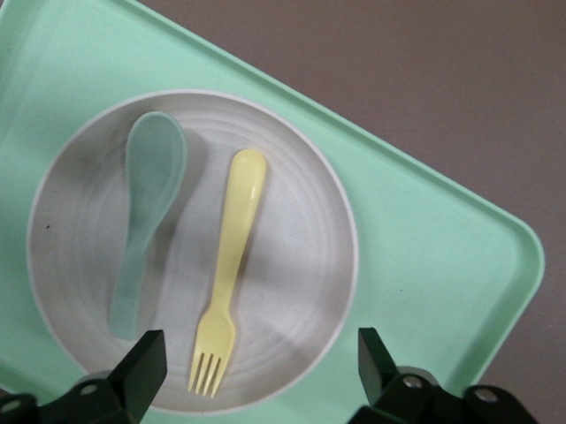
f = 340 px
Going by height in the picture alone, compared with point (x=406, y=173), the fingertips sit lower.
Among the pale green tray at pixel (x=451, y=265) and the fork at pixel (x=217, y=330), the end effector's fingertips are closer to the fork.
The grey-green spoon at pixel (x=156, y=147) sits 20.5 cm from the camera.
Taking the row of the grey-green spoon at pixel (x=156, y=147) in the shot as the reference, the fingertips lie below it.
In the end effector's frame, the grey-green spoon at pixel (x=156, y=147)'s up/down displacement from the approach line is 9.4 cm up.
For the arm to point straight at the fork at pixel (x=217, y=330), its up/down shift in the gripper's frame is 2.5 cm down.
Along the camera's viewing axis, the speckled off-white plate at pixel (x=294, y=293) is 22.9 cm out.
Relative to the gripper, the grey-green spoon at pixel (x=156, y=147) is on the left.
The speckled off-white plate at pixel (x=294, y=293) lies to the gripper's right.
